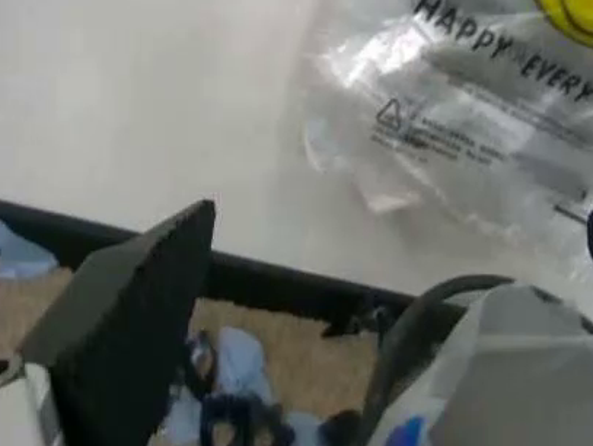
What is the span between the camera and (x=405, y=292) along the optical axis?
54.5 cm

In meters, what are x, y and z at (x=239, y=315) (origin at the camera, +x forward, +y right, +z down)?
(0.519, -0.059, 0.074)

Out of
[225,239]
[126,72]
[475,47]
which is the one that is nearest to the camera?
[475,47]

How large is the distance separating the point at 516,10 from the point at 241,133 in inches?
9.08

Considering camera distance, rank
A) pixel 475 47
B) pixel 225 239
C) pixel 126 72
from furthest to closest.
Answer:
pixel 225 239 → pixel 126 72 → pixel 475 47

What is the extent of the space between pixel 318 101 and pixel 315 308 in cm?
23.9

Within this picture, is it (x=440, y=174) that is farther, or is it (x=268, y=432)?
(x=268, y=432)

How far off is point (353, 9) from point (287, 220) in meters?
0.196

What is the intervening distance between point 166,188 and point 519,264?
389 millimetres

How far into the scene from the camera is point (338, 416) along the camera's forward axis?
0.495 meters

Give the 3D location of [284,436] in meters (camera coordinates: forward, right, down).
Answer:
(0.461, -0.010, 0.154)

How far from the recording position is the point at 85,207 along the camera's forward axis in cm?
45.4

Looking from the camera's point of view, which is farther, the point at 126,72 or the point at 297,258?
the point at 297,258

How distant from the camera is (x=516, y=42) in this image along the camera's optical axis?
31.3 centimetres

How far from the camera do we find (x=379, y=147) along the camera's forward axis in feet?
1.147

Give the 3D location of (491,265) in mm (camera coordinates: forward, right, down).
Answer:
(527, 227, 37)

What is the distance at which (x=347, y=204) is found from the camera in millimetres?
468

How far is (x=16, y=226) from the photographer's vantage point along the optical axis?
0.458 meters

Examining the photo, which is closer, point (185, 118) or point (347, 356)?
point (185, 118)

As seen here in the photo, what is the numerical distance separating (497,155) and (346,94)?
0.125m

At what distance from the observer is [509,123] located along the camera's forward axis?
34.2cm

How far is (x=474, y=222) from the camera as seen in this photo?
37.6 cm

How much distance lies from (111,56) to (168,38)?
0.044 m
